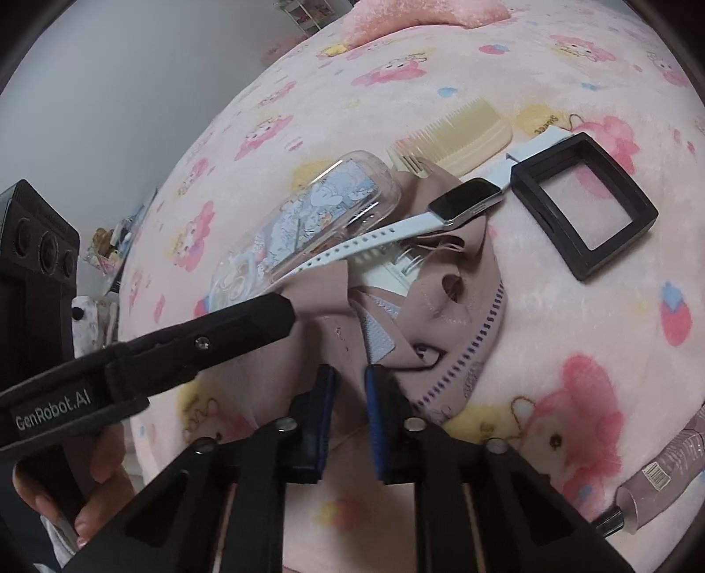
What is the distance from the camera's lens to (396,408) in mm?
87

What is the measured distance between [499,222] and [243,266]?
175 millimetres

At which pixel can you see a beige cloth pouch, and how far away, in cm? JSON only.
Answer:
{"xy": [444, 308], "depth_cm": 10.9}

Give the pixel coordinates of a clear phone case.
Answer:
(317, 216)

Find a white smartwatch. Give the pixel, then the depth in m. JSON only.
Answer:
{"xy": [440, 216], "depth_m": 0.128}

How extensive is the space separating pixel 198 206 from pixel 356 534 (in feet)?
1.18

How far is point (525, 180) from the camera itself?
10.9 cm

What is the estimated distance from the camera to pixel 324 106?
0.24 metres

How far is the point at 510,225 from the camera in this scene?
0.12m

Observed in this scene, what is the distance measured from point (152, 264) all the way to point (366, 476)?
0.39 metres

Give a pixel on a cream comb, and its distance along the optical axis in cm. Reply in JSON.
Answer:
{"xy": [459, 136], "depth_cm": 14.9}

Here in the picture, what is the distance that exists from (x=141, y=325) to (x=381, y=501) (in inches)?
13.72

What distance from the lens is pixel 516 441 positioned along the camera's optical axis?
0.09 meters

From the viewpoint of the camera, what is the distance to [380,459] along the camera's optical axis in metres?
0.07

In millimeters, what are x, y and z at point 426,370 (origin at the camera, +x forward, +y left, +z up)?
(109, -33, -29)

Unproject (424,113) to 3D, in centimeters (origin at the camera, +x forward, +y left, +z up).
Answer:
(16.8, -5.9, 14.6)

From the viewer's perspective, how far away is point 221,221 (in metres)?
0.24

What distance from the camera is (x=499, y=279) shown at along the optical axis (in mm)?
111

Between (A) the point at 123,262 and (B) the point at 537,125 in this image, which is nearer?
(B) the point at 537,125

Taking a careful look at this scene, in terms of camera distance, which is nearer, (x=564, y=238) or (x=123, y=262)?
(x=564, y=238)

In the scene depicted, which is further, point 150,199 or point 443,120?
point 150,199

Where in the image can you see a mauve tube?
[662, 467]
